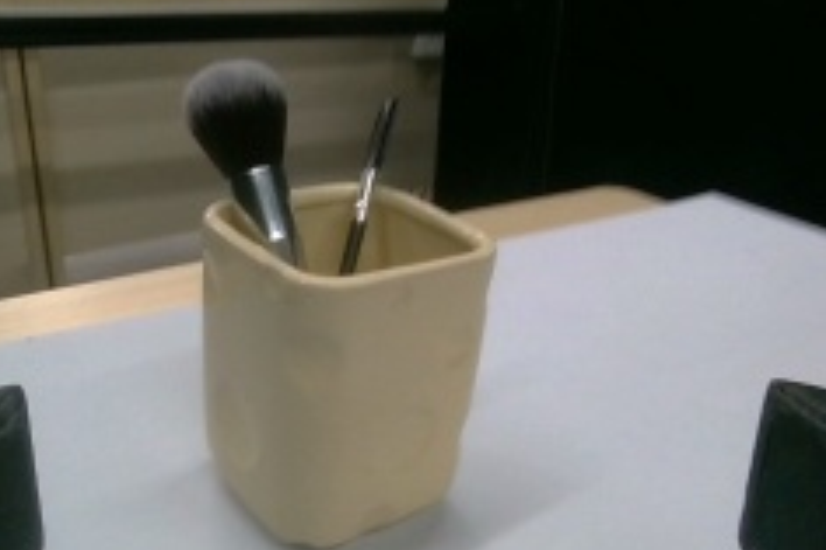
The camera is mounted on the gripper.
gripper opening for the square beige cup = 9.3 cm.
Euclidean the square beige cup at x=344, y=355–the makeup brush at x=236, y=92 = 9.5 cm.
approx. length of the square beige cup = 13.3 cm.
